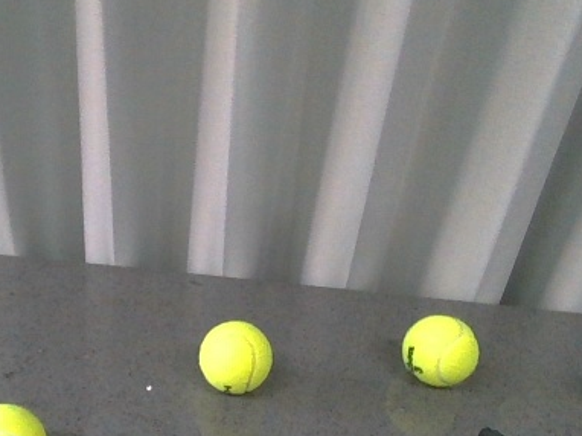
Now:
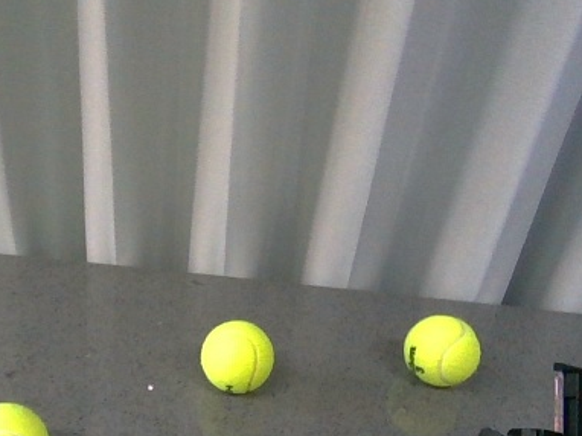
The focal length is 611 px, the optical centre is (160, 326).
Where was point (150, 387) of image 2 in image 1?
[148, 388]
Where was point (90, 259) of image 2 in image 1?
[89, 260]
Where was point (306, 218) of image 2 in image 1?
[305, 218]
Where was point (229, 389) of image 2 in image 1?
[227, 390]
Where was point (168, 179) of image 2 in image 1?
[166, 179]
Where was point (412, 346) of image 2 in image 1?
[410, 346]
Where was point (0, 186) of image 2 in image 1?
out of view
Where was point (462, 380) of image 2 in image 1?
[460, 380]
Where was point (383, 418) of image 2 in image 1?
[381, 418]
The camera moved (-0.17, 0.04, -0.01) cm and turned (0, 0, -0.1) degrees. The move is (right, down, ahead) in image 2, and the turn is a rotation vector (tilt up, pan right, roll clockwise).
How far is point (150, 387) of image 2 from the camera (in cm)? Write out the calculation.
In image 1: (148, 388)
Lens distortion: small
Without the rotation = (148, 388) rotated by (0, 0, 0.1) degrees = (148, 388)
Shift in x = 148 - 150 = -2 px, too small to triangulate
Depth: about 56.8 cm
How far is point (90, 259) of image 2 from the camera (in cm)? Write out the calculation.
In image 1: (89, 260)
Lens distortion: small
Without the rotation = (89, 260) rotated by (0, 0, 0.1) degrees = (89, 260)
Shift in x = 89 - 90 = -1 px, too small to triangulate
Depth: about 79.6 cm
